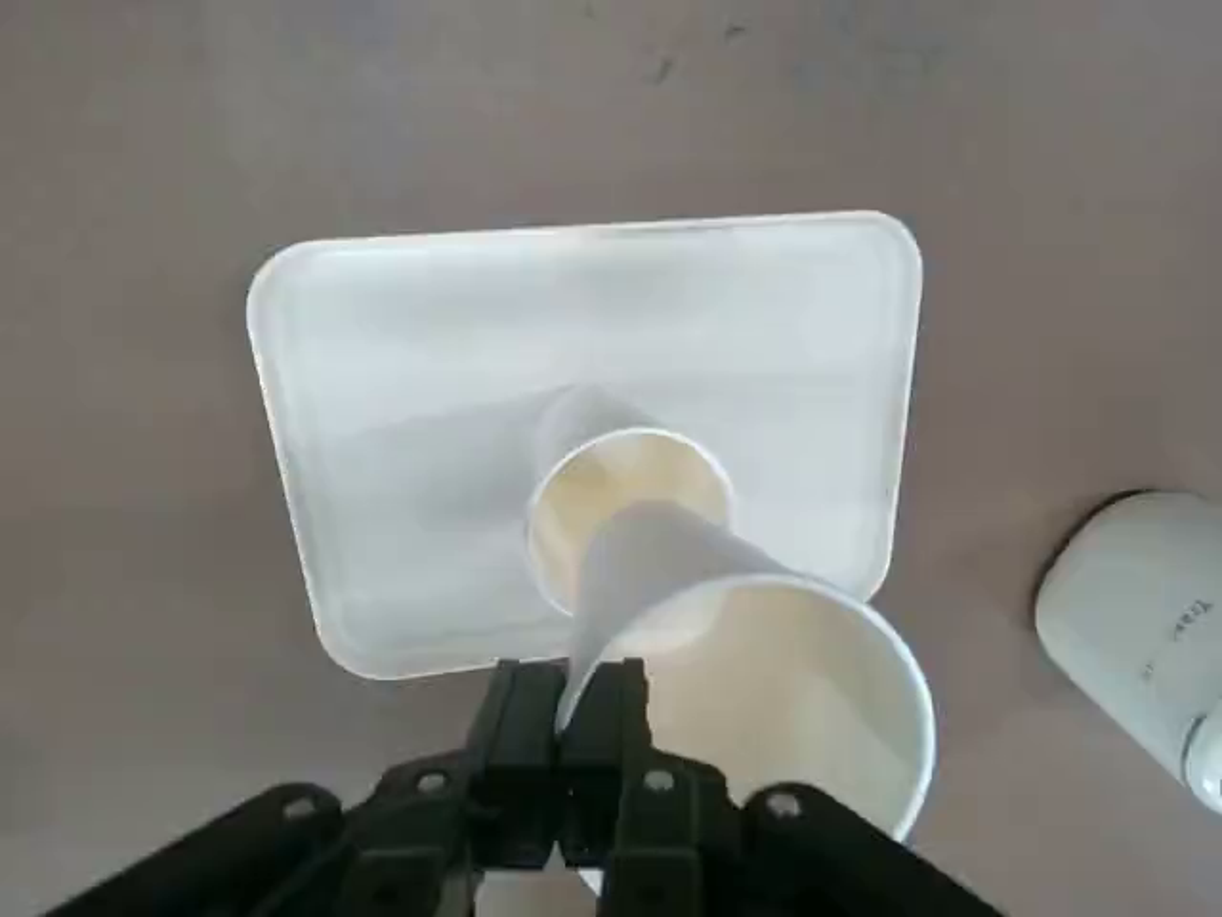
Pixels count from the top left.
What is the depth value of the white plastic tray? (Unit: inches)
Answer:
~13.1 inches
